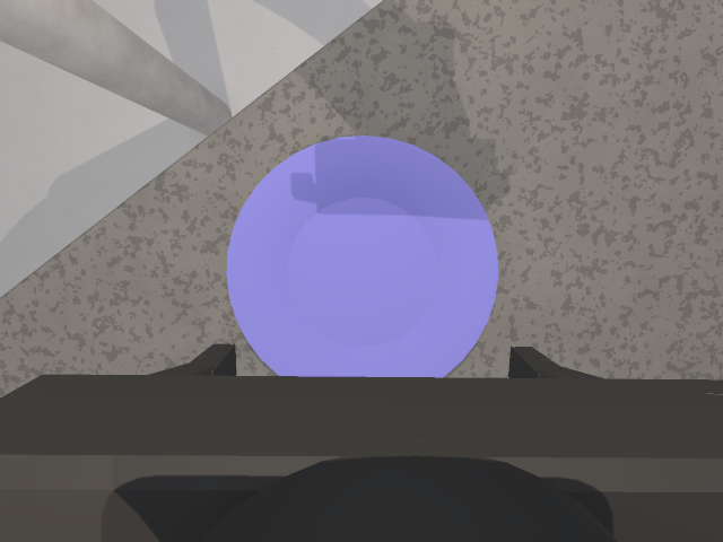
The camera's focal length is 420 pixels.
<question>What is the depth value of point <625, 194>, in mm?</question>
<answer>About 366 mm.</answer>
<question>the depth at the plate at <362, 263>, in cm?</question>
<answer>Estimated at 37 cm.</answer>
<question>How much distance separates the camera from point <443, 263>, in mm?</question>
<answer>It's roughly 368 mm from the lens.</answer>
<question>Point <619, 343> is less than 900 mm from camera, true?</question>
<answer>Yes</answer>
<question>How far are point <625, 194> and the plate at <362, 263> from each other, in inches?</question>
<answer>approx 9 in</answer>
